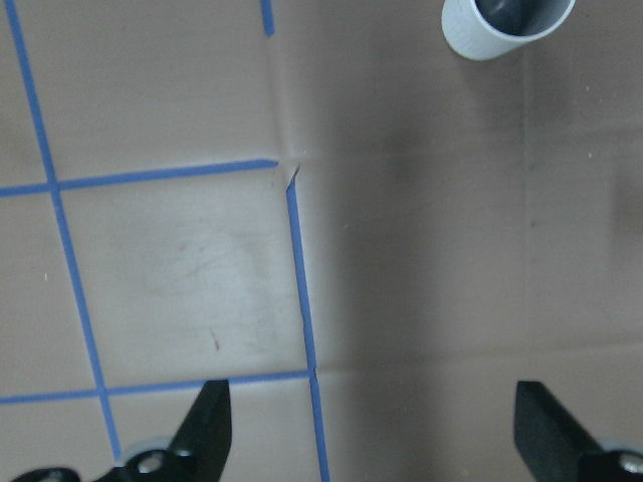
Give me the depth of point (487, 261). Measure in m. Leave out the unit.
0.491
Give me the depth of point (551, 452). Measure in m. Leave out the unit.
0.122
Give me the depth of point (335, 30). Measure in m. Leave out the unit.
0.444
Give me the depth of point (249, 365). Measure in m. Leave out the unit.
0.519
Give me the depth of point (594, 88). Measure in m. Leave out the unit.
0.453
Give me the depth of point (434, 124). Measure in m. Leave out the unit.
0.461
